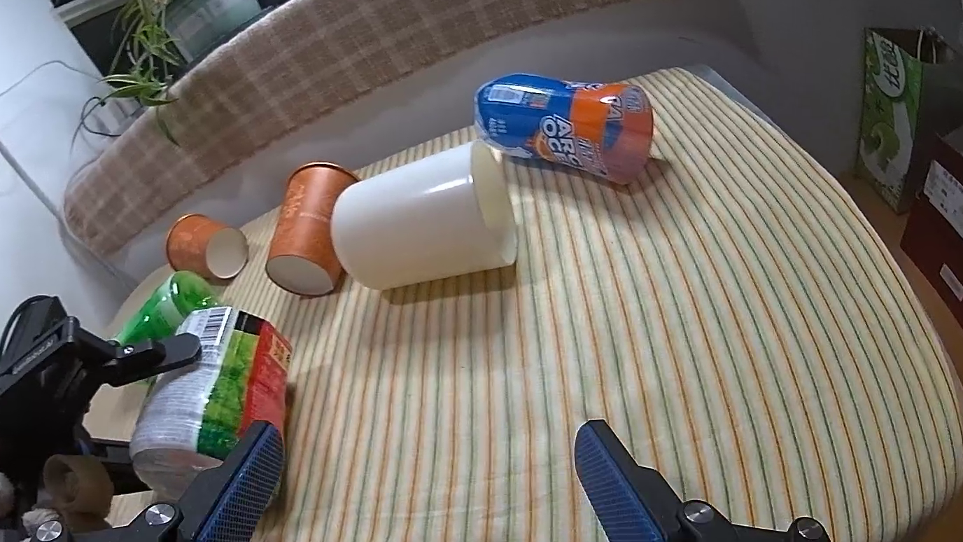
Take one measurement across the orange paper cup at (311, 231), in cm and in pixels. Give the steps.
Actual span ≈ 10.4 cm
Endpoints: (300, 296), (323, 162)
Span in the image = sqrt((323 - 300)^2 + (296 - 162)^2) = 136 px
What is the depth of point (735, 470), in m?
0.13
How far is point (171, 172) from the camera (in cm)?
47.8
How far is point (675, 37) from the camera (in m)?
0.34
